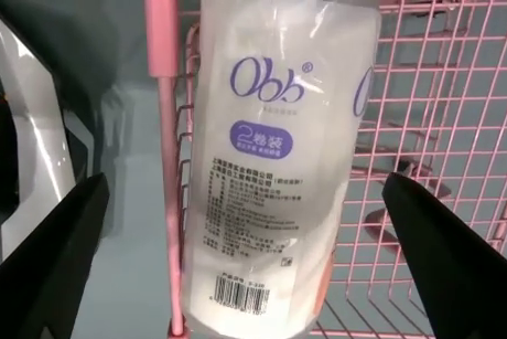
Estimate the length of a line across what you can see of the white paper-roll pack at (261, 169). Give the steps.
Actual size: about 6.8 cm
Opposite edges: (191, 164), (348, 177)
Size in the image = sqrt((348 - 191)^2 + (177 - 164)^2) = 158 px
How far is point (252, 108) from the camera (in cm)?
13.6
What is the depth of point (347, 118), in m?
0.139
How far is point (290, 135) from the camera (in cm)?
13.6
